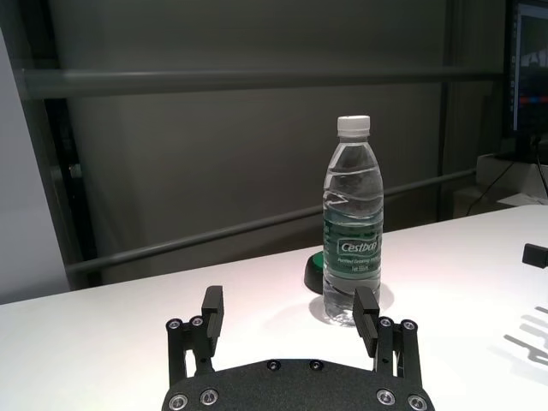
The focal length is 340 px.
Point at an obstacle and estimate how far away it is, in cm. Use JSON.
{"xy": [352, 235], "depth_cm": 34.1}
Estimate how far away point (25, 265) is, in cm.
46.5
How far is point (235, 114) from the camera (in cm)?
92.8
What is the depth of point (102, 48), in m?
0.750
